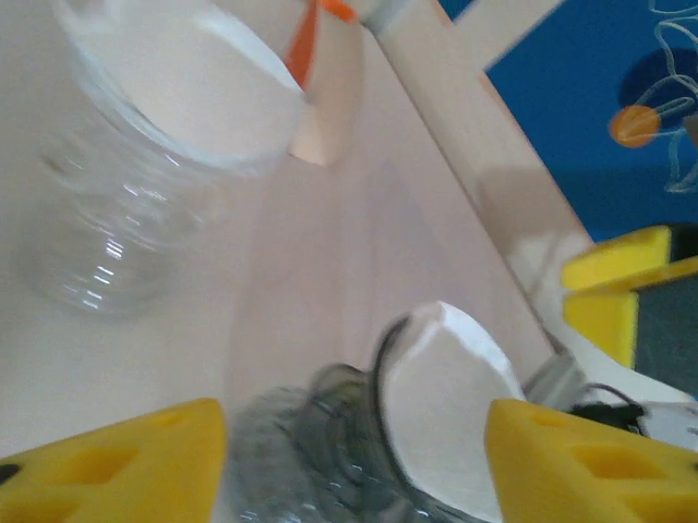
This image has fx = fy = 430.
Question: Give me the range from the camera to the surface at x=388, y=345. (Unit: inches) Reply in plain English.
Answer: From the lens, the surface at x=388, y=345 is about 8.0 inches away.

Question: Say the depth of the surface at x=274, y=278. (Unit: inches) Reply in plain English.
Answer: The surface at x=274, y=278 is at a depth of 15.9 inches.

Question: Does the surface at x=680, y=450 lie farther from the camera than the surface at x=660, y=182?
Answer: no

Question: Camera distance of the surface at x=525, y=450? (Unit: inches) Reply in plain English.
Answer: Seen from the camera, the surface at x=525, y=450 lies at a depth of 2.9 inches.

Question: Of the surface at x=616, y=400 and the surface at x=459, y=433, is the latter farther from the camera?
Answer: no

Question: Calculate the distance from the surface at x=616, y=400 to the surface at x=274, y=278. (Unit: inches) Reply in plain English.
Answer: In the real scene, the surface at x=616, y=400 and the surface at x=274, y=278 are separated by 24.9 inches, point to point.

